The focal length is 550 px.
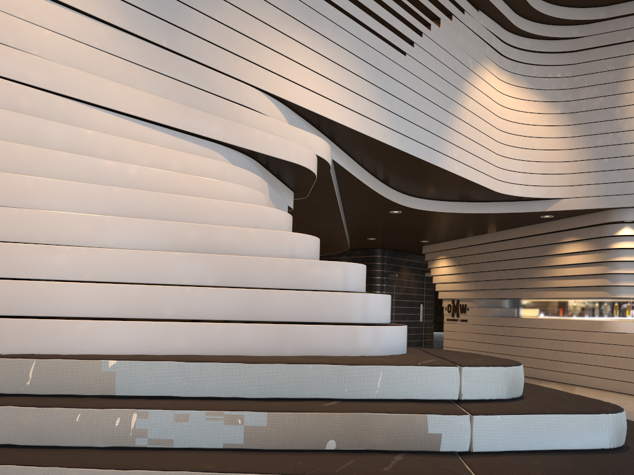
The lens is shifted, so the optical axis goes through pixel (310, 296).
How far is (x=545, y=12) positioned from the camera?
7.69 m

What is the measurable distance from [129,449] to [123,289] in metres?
0.84

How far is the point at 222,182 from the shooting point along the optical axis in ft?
11.7

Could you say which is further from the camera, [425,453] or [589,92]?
[589,92]

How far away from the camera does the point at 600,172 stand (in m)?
7.82

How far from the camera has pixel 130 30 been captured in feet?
11.4

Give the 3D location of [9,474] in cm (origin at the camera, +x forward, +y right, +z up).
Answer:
(203, -112, -66)

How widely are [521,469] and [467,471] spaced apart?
0.73 ft

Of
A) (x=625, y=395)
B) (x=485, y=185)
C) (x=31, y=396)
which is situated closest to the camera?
(x=31, y=396)

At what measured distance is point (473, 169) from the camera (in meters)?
7.19

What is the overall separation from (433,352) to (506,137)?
5656mm

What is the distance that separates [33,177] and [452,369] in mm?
2305

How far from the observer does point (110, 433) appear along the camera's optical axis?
7.34ft

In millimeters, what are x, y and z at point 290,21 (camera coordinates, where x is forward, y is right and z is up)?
(4555, -172, 2299)

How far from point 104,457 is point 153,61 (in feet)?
8.68

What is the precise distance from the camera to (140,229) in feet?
9.60

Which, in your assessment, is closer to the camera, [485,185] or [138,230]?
[138,230]

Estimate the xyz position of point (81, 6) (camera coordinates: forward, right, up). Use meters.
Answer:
(3.23, -1.36, 1.72)

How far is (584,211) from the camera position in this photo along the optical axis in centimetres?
808

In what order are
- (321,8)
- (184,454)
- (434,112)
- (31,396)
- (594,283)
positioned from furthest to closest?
(594,283)
(434,112)
(321,8)
(31,396)
(184,454)

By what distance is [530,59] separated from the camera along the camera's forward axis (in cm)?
806

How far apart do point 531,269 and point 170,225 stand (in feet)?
27.0

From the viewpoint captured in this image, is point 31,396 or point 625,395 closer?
point 31,396
